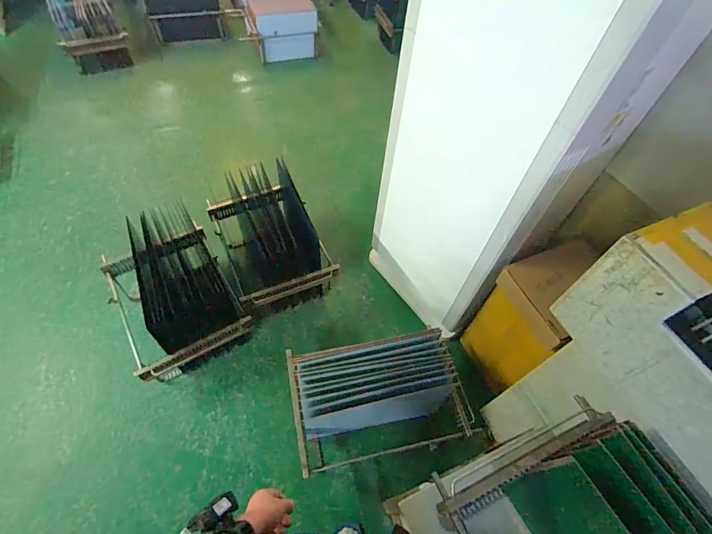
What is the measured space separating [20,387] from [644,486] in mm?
1999

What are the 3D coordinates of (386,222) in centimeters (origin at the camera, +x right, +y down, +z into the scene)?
(13.1, -19.2, 159.3)

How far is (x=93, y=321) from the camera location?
1591 mm

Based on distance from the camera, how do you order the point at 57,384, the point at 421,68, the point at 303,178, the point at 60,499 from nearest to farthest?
the point at 421,68, the point at 60,499, the point at 57,384, the point at 303,178

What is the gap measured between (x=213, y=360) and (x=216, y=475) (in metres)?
0.417

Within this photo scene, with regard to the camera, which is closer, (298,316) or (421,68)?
(421,68)

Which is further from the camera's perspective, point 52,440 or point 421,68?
point 52,440

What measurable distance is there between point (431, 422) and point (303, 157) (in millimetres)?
1798

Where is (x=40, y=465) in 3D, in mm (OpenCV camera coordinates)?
(-1113, 701, 1311)

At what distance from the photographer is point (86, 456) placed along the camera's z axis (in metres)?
1.328

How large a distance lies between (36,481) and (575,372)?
1.732 metres

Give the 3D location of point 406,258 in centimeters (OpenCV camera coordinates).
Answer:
(21.9, -3.6, 161.6)

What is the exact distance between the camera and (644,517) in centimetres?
60.0

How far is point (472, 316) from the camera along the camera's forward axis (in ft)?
4.783

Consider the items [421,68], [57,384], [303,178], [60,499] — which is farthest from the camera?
[303,178]

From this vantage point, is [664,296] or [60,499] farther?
[60,499]

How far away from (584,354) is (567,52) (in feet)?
2.034

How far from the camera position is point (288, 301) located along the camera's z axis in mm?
1649

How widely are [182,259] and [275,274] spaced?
13.99 inches

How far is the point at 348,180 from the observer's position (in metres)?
2.338

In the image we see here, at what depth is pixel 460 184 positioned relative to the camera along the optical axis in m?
1.154

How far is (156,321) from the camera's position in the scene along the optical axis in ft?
4.129

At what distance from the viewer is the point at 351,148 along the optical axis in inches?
92.92
